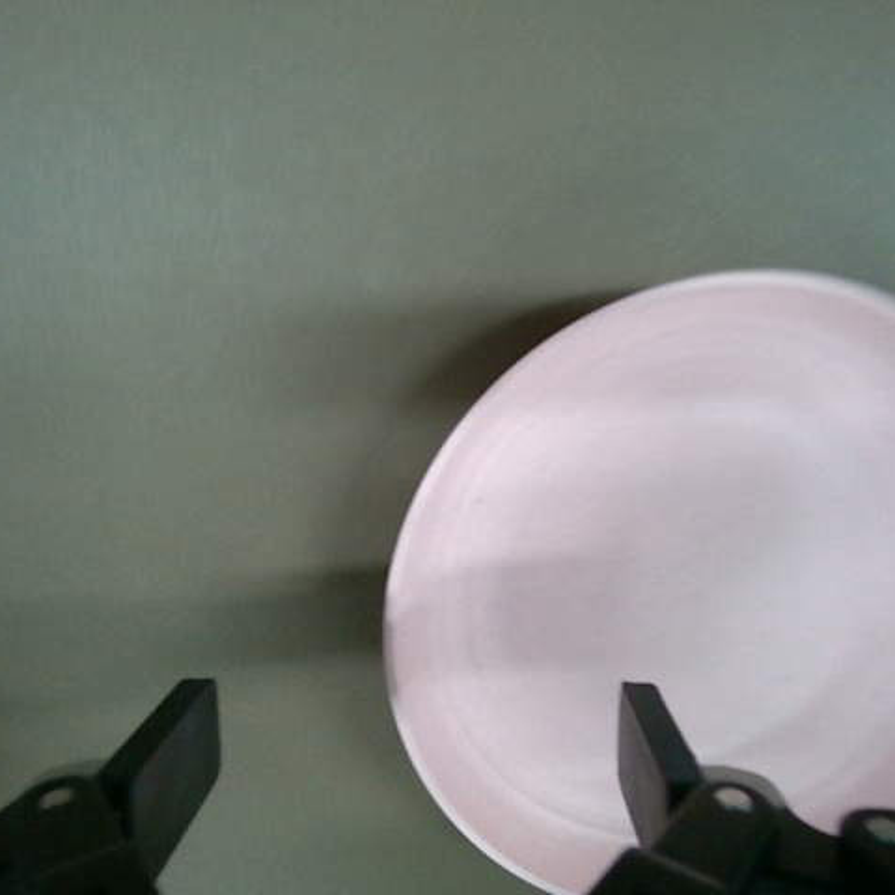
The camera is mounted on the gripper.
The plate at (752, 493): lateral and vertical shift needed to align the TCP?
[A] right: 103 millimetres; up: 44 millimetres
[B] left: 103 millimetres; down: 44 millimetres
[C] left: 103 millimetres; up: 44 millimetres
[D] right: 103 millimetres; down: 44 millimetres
A

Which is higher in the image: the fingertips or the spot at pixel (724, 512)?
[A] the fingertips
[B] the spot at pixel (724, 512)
B

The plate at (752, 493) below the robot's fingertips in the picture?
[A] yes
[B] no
B

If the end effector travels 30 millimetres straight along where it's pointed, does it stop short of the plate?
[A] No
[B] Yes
B

